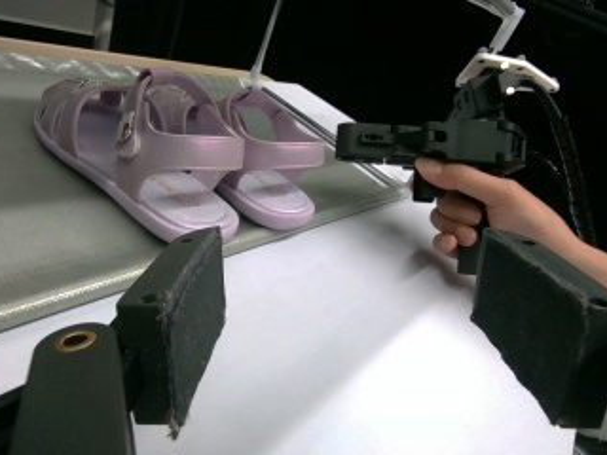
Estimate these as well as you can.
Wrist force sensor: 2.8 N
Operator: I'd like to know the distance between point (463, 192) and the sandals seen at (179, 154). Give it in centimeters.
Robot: approximately 19.7 cm
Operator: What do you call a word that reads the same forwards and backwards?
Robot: A palindrome
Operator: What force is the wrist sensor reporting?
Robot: 2.8 N
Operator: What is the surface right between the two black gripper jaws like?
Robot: A plain white surface
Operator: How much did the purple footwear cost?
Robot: The photo can't tell me that.
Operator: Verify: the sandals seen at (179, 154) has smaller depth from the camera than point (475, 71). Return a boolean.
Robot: true
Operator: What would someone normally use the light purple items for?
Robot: They are worn on the feet, usually in warm weather.
